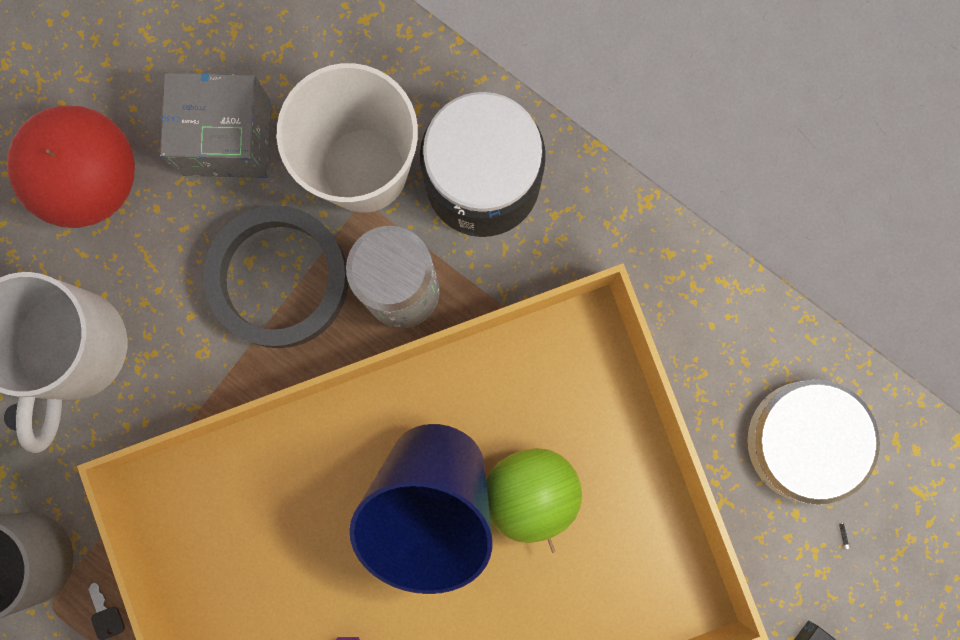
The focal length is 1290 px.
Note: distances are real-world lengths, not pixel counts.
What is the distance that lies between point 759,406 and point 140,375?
43.8cm

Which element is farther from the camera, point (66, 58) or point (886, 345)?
point (886, 345)

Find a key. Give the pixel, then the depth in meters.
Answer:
(104, 615), 0.897 meters

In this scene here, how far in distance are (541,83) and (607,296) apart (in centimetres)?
71.6

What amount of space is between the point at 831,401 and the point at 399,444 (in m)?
0.29

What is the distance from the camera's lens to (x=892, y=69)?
157.9cm

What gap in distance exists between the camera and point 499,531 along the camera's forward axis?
0.87m

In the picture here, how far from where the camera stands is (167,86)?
2.840 feet

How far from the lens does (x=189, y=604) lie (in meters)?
0.90

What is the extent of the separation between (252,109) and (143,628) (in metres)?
0.35

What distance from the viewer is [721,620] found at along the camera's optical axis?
0.90m

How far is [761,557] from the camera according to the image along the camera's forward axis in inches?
35.54

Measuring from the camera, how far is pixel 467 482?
31.90 inches

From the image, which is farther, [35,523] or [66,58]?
[66,58]

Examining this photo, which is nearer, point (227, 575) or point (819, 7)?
point (227, 575)

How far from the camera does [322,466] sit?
907mm

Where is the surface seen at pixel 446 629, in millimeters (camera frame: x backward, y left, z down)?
(-896, 23, 216)

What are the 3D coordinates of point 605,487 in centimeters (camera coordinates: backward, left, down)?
(-90.5, -8.8, 11.8)
